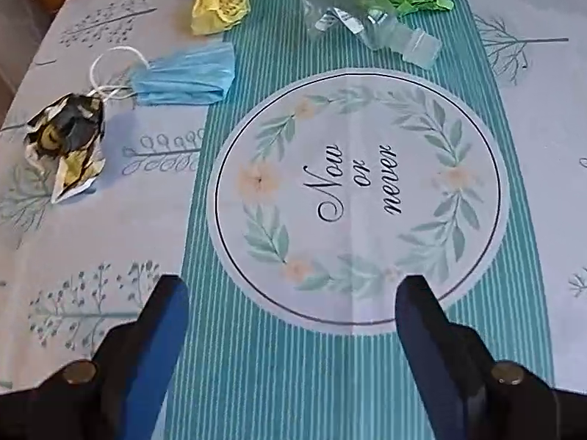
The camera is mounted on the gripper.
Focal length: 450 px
The true length of the blue face mask, not its pixel size, is 8.6 centimeters.
